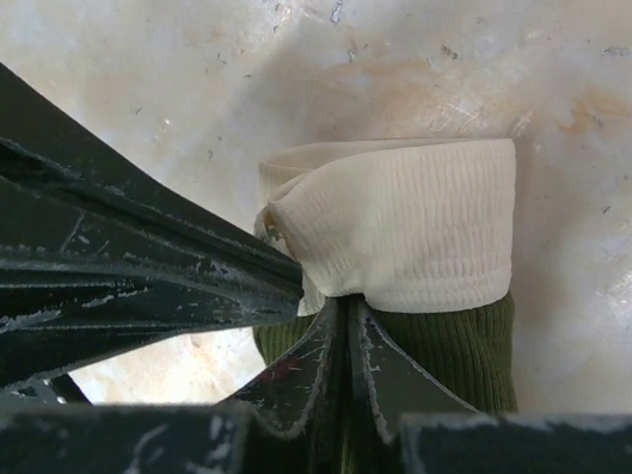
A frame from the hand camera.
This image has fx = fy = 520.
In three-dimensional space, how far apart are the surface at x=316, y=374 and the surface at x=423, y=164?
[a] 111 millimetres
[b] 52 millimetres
b
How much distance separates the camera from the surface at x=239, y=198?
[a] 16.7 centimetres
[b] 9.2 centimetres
a
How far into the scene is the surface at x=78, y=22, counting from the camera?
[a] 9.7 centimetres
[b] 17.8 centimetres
b
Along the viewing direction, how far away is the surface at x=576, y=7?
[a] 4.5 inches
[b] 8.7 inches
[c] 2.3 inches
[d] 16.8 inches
a
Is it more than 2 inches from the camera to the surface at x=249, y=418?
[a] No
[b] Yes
a
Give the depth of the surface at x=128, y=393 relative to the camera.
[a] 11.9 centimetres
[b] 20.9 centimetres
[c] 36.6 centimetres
b
